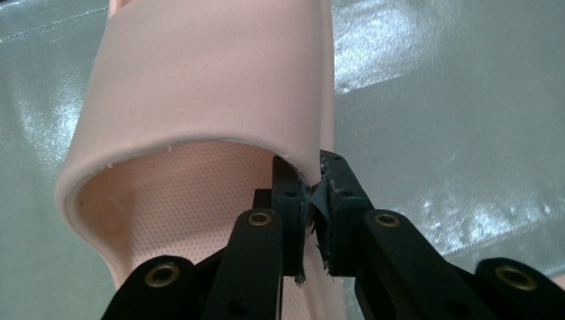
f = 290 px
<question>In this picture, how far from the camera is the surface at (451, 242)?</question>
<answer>183 mm</answer>
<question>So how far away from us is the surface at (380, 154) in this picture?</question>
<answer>189 mm</answer>
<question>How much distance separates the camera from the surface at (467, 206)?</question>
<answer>185 mm</answer>
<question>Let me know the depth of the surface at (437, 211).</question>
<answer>185 mm</answer>
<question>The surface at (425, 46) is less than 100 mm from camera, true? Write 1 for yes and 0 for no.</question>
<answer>0</answer>
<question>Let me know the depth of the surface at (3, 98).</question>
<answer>181 mm</answer>
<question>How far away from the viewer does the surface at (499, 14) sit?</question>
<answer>201 mm</answer>
